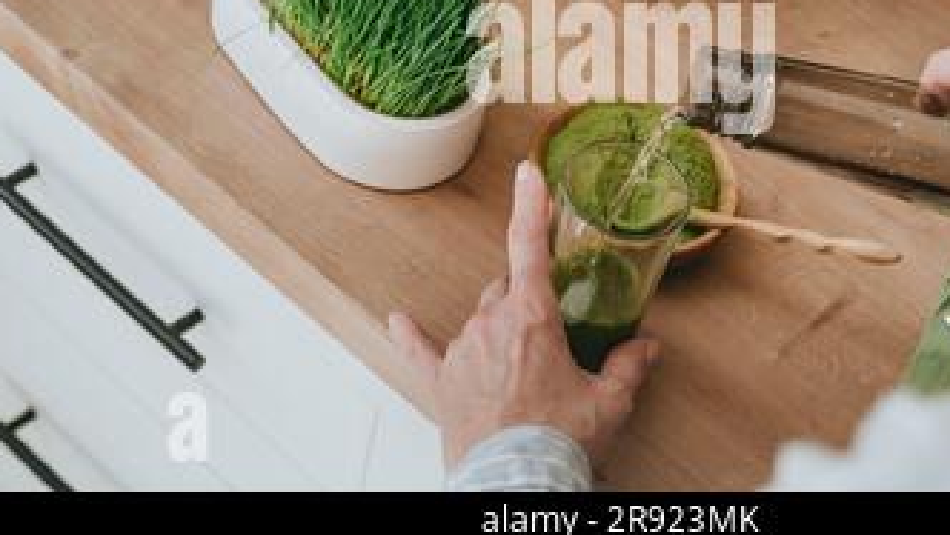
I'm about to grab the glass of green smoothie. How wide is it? It measures about 0.06 metres.
